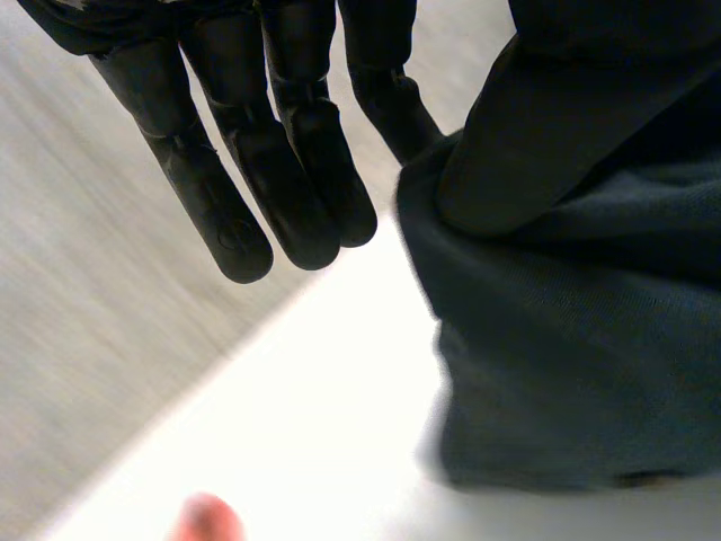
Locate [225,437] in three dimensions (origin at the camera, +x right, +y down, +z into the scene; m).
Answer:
(-0.145, 0.175, 0.470)

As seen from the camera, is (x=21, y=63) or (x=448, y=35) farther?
(x=448, y=35)

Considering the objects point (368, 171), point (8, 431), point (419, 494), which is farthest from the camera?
point (368, 171)

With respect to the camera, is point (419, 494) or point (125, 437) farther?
point (125, 437)

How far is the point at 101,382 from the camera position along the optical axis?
21.77 inches

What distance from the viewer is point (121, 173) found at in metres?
0.581

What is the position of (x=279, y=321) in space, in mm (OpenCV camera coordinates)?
(-128, 74, 693)

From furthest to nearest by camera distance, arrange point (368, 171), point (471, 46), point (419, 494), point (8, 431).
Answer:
point (471, 46), point (368, 171), point (8, 431), point (419, 494)

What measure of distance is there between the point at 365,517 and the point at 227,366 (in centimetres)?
42.8

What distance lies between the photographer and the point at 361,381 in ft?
1.317

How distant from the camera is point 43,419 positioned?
0.518 metres

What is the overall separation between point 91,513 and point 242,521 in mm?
317

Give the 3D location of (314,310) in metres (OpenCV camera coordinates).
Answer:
(-0.070, 0.054, 0.661)

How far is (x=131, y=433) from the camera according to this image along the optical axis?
1.861ft

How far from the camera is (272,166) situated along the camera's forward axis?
129mm

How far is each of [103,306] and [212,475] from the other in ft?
0.914

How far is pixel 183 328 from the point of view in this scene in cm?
61.2

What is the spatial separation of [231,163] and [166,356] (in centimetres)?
29.5

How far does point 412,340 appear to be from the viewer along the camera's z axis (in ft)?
1.336

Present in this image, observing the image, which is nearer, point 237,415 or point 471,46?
point 237,415

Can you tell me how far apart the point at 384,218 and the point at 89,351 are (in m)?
0.512

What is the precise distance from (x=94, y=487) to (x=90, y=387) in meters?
0.123

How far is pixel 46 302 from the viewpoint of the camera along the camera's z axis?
0.526 meters
